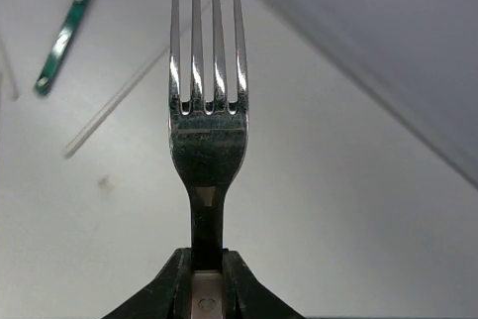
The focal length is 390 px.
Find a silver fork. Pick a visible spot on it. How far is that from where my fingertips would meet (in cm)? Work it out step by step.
Where the fingertips would meet: pixel (206, 258), depth: about 14.9 cm
Silver fork: pixel (208, 131), depth: about 12.0 cm
Forward = object depth - fingertip depth = 12.0 - 14.9 = -2.9 cm
Right of the fingertips: about 0.1 cm
Down from the fingertips: about -4.3 cm
Distance = sqrt(forward^2 + right^2 + down^2) = sqrt((-2.9)^2 + 0.1^2 + (-4.3)^2) = 5.2 cm
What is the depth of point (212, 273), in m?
0.127
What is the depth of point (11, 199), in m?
0.361
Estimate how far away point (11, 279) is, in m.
0.357
